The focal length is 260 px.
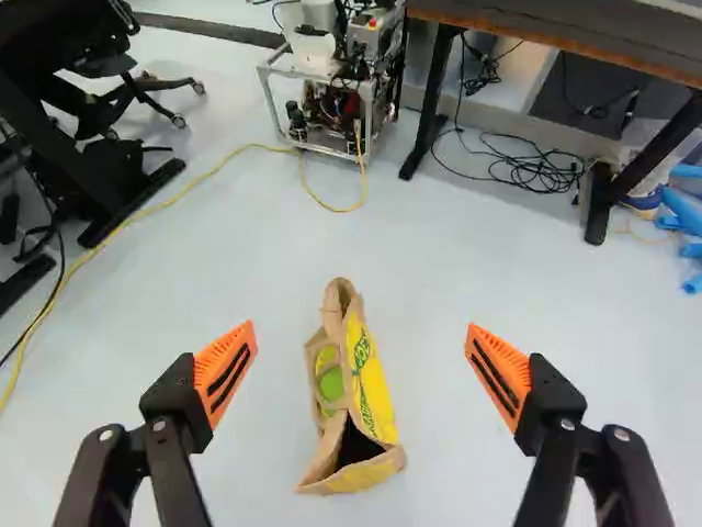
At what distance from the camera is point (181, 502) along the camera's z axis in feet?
0.262

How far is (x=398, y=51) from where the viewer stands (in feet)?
3.969

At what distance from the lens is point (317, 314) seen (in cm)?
95.7

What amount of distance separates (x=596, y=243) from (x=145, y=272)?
1.865m

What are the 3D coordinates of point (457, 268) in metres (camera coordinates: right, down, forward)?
(0.386, -0.021, 1.059)

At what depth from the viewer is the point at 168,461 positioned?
92 millimetres

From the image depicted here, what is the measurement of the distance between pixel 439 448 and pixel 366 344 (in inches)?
14.94

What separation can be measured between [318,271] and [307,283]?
66 millimetres

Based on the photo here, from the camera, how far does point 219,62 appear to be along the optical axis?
6.252ft

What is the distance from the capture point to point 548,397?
0.117m

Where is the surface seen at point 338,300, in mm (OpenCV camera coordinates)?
(-63, 71, 701)

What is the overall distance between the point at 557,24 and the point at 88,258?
186.4cm

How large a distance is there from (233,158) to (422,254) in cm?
110.2

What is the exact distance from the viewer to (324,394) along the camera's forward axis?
29.71 inches

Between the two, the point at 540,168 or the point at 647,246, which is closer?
the point at 647,246

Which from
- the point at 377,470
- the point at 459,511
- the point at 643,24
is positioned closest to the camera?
the point at 377,470

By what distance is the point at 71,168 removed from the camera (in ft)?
2.973

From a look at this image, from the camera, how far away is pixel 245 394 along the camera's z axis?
0.826 metres

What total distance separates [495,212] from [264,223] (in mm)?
1045

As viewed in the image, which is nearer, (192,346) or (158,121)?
(192,346)

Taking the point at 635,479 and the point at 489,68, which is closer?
the point at 635,479

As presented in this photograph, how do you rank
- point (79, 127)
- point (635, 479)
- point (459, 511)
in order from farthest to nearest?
1. point (79, 127)
2. point (459, 511)
3. point (635, 479)

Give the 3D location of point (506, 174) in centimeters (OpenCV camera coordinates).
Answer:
(73.8, -51.0, 134.1)
